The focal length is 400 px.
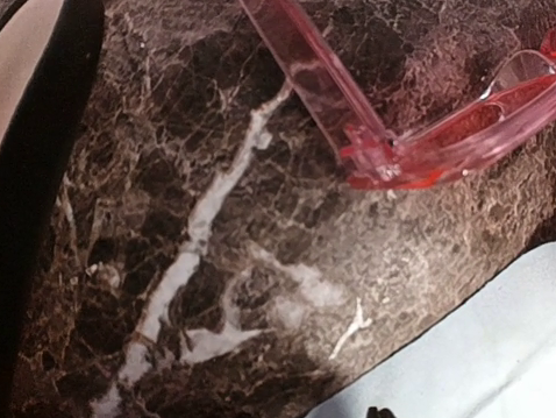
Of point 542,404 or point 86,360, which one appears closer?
point 86,360

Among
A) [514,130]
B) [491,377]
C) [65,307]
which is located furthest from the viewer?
[491,377]

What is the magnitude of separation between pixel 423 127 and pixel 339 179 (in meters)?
0.030

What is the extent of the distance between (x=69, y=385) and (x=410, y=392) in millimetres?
94

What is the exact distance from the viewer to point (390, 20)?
0.339 feet

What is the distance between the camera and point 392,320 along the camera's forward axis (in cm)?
10.3

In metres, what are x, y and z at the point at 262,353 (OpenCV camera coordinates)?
(-0.004, 0.036, 0.096)

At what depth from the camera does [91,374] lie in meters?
0.087

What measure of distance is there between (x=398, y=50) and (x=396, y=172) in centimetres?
5.4

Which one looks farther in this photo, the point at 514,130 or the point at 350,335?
the point at 350,335

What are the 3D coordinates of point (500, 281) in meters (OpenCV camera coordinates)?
(0.069, 0.023, 0.110)

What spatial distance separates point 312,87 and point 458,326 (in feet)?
0.263

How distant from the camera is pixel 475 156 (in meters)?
0.061

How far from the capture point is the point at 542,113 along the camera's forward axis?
0.206 feet

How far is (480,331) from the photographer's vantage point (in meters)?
0.109

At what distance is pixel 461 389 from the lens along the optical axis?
10.7cm

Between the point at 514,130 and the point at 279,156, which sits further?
the point at 279,156

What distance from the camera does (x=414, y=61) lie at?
0.343ft

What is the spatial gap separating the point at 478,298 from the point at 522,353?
32 millimetres

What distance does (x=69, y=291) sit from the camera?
3.42 inches

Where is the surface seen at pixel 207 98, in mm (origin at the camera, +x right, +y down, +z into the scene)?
(-17, -27, 94)

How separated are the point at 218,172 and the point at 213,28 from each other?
0.037 meters

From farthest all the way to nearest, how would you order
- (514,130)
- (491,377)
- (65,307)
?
(491,377) → (65,307) → (514,130)
